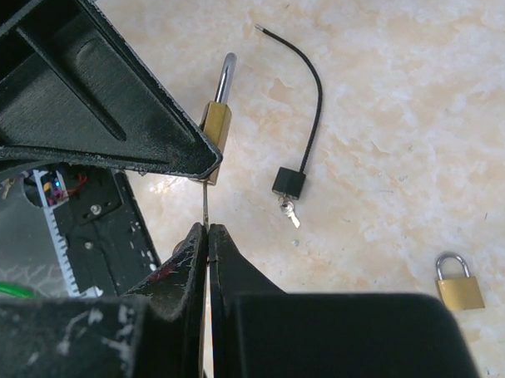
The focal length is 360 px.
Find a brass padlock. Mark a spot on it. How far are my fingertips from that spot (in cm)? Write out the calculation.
Where the fingertips would meet: at (211, 230), depth ≈ 14.9 cm
Brass padlock: at (459, 290), depth ≈ 36.6 cm
Forward = object depth − fingertip depth = 36.6 − 14.9 = 21.7 cm
Right of the fingertips ≈ 24.9 cm
Down from the fingertips ≈ 9.2 cm
Straight-line distance = √(forward² + right² + down²) = √(21.7² + 24.9² + 9.2²) = 34.3 cm
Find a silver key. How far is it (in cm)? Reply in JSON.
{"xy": [287, 205], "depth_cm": 44.2}
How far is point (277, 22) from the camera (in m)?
0.511
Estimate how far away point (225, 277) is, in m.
0.089
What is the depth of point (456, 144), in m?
0.411
